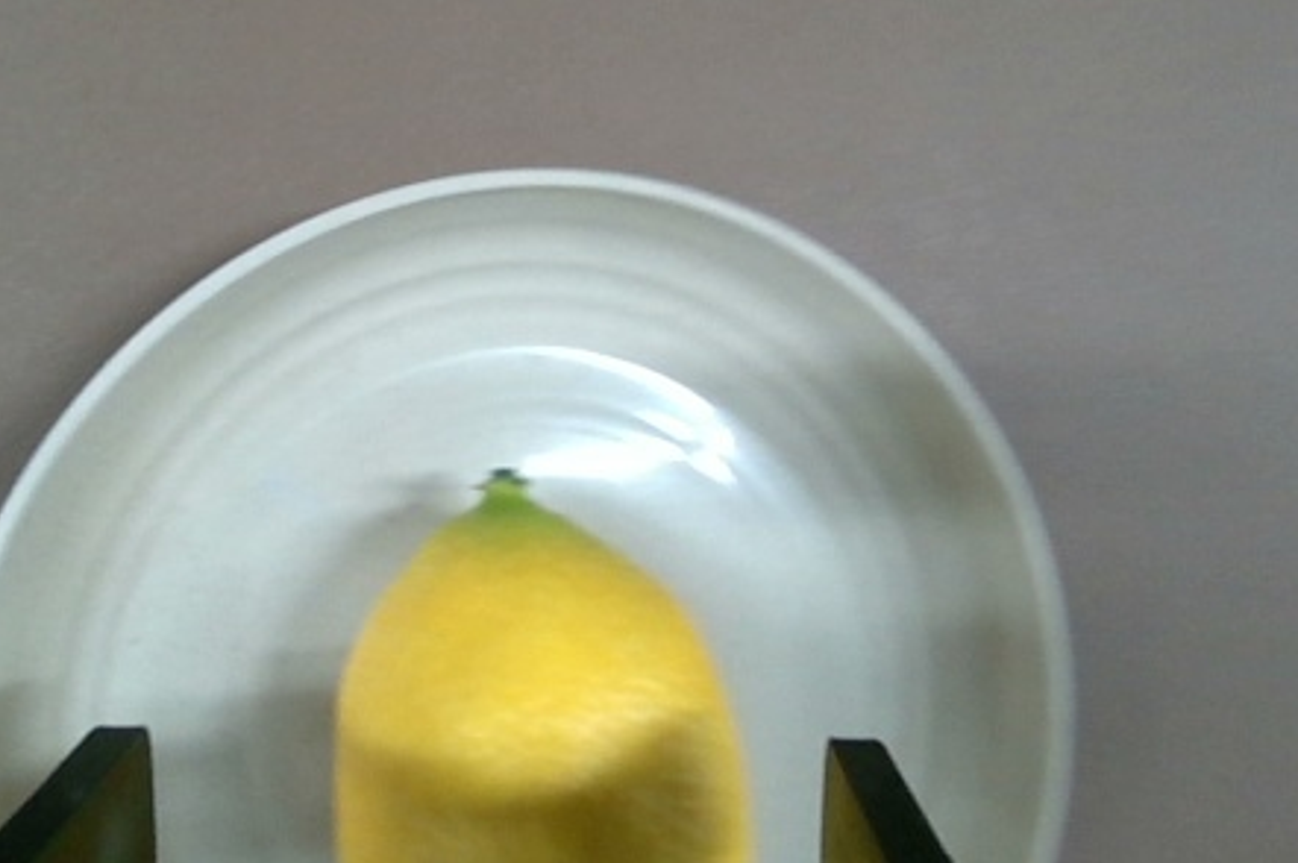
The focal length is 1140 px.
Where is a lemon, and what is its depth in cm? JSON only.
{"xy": [538, 791], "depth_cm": 15.2}
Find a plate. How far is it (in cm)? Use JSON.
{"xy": [847, 438], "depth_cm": 22.8}
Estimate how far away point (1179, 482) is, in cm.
26.3
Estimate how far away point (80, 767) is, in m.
0.13
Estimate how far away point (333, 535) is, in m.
0.20
